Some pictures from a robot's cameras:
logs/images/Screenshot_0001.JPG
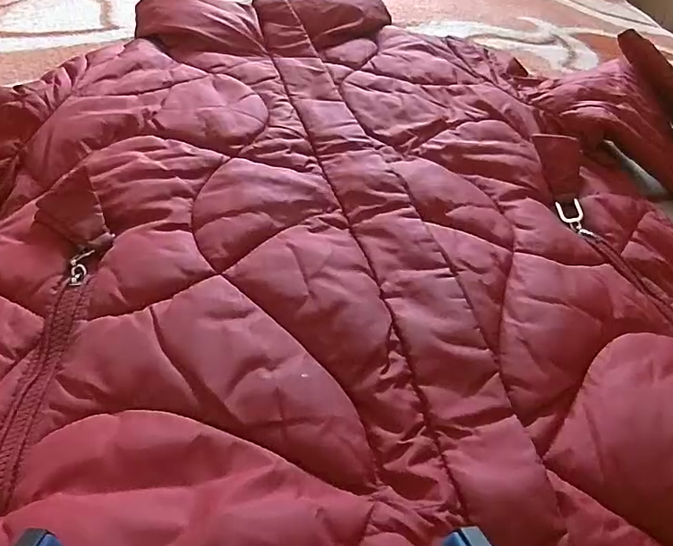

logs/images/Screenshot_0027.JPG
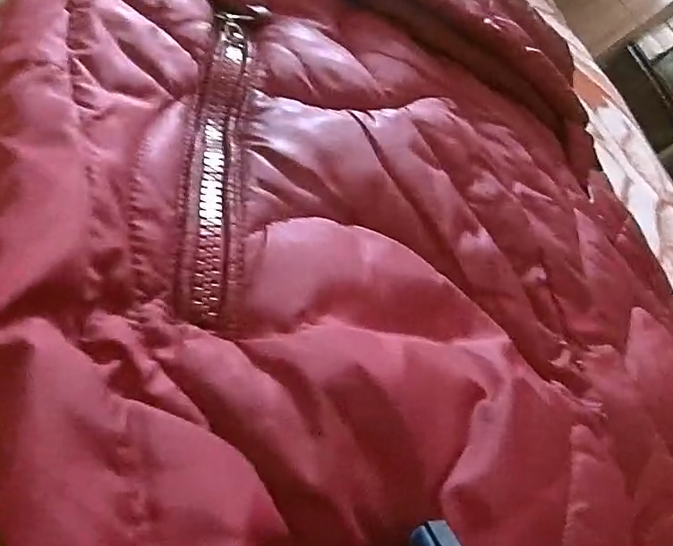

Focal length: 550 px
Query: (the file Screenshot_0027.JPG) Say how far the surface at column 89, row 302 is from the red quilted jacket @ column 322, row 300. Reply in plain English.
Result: A string stretched from the surface at column 89, row 302 to the red quilted jacket @ column 322, row 300 would measure 2.3 inches.
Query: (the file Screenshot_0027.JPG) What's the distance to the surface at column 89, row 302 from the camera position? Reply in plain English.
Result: From the lens, the surface at column 89, row 302 is about 3.6 inches away.
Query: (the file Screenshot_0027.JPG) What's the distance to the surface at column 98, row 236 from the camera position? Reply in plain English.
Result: The estimated depth of the surface at column 98, row 236 from the camera is 3.9 inches.
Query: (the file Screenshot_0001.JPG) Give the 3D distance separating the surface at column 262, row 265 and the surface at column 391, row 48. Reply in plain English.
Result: Measured point to point, the surface at column 262, row 265 and the surface at column 391, row 48 are 12.7 inches apart.
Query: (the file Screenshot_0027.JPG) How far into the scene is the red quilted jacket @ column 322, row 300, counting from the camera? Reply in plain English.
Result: From where the picture was taken, the red quilted jacket @ column 322, row 300 is about 5.3 inches away.
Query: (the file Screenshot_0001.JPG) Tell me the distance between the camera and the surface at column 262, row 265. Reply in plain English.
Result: The scene depth at the surface at column 262, row 265 is 10.2 inches.
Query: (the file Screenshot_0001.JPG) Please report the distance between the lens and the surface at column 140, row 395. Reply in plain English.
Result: Measured from the camera, the surface at column 140, row 395 is 7.9 inches away.
